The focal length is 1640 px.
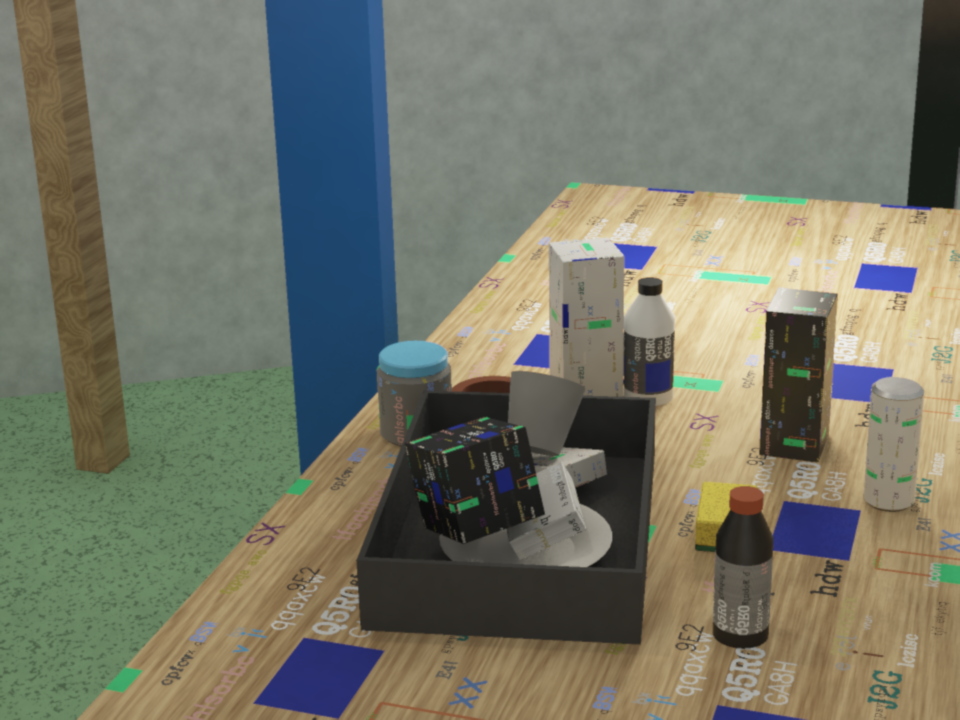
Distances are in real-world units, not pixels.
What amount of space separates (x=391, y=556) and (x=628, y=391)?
0.458 m

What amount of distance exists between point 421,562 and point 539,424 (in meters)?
0.277

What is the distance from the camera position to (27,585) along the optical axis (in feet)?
11.061

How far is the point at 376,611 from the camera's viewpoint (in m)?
1.516

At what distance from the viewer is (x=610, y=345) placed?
1.951 m

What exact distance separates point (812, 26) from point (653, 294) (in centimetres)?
265.6

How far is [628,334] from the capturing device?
1948 millimetres

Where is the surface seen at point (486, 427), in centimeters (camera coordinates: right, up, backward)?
(0.6, -6.6, -160.5)

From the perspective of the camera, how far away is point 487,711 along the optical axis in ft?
4.605

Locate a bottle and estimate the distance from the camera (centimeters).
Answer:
(649, 344), 193.7 centimeters

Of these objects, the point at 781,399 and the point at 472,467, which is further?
the point at 781,399

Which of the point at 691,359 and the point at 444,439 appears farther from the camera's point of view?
the point at 691,359

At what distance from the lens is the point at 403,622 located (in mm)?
1517

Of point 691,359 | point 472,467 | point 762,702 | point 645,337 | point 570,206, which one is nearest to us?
point 762,702

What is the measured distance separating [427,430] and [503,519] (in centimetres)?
29.4

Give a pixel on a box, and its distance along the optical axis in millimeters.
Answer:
(555,517), 1608 millimeters

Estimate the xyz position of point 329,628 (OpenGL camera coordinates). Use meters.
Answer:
(-0.140, -0.251, -1.531)

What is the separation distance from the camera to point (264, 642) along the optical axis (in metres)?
1.512

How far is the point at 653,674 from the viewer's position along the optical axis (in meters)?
1.449
